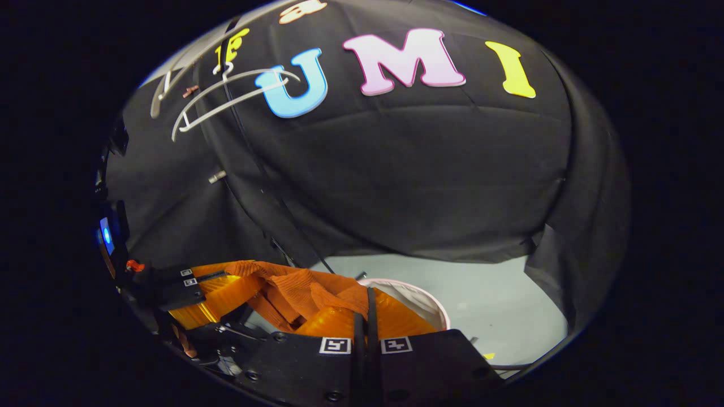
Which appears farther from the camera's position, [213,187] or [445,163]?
[213,187]

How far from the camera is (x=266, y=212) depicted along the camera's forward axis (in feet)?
3.08

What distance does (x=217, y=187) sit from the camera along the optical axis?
0.77 meters

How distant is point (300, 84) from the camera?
18.89 inches

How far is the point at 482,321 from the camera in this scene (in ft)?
1.94

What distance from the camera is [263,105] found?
55.8 cm

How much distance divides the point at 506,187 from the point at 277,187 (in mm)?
1058

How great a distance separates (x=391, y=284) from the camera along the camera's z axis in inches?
17.99

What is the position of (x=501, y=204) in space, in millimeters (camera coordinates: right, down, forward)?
(619, -17, 638)

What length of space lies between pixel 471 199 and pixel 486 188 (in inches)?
3.41

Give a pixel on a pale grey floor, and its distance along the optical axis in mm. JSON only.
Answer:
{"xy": [487, 299], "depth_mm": 684}

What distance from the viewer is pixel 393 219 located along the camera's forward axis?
817 mm

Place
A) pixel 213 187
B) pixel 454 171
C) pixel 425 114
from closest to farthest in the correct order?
pixel 425 114 < pixel 454 171 < pixel 213 187

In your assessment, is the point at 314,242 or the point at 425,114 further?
the point at 314,242

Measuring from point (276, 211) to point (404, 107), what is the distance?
2.844 ft

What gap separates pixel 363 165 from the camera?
66.7 cm

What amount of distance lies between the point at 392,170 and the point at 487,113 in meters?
0.44

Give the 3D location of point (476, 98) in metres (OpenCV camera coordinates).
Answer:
(0.367, -0.405, 0.392)

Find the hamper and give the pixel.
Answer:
(419, 297)
